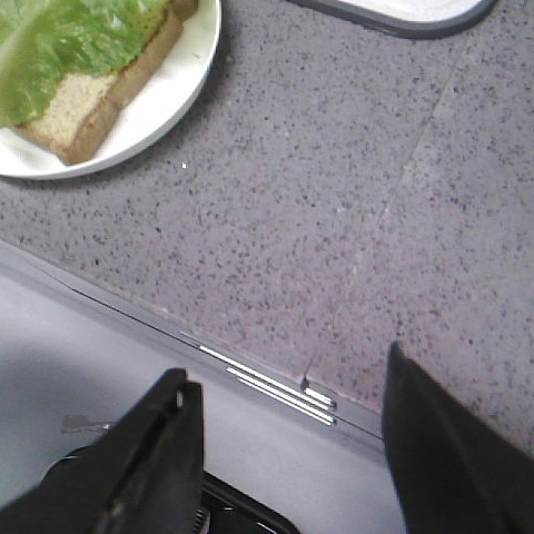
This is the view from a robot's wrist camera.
(1) how far r the fingers from the lettuce
Solution: Roughly 25.8 cm.
(2) You're looking through the wrist camera. How would you move to aim straight at the bread at (80, 116)?
Solution: 10.8 cm to the left, 3.7 cm up.
(3) fingertips to the bread at (80, 116), forward component along the gripper's axis only?
Solution: Roughly 19.5 cm.
